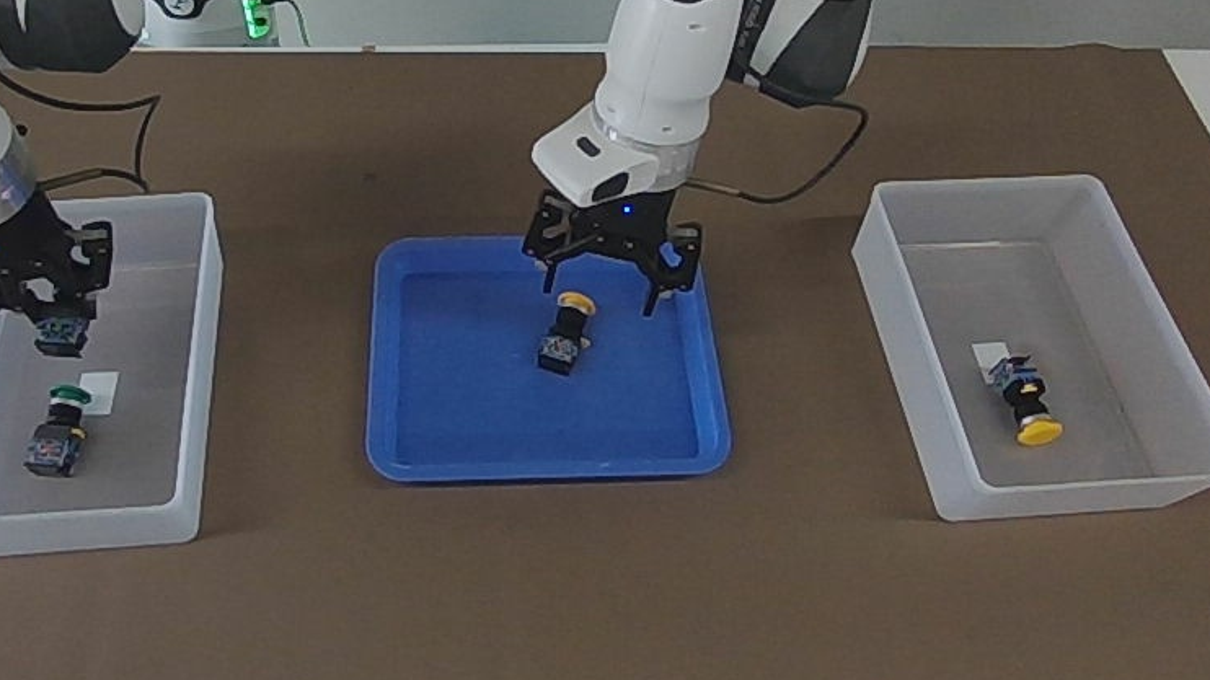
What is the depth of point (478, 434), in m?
0.941
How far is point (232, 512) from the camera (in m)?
0.896
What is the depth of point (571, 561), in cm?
87.5
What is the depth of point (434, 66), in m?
1.232
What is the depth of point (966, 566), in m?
0.879
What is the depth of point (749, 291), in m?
1.045
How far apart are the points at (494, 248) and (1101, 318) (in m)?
0.618
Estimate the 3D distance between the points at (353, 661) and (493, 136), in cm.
59.2
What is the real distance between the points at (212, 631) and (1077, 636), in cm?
72.7
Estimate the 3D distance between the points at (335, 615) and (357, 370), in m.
0.231
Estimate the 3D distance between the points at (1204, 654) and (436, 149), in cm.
86.3
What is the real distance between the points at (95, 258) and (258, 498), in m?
0.262
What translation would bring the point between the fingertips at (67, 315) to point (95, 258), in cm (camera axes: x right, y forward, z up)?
5.3, -7.0, 5.1
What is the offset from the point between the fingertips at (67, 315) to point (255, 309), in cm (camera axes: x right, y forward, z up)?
12.6, 14.7, -0.4
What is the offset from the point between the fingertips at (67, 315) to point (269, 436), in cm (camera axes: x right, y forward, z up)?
15.9, 7.0, -11.8
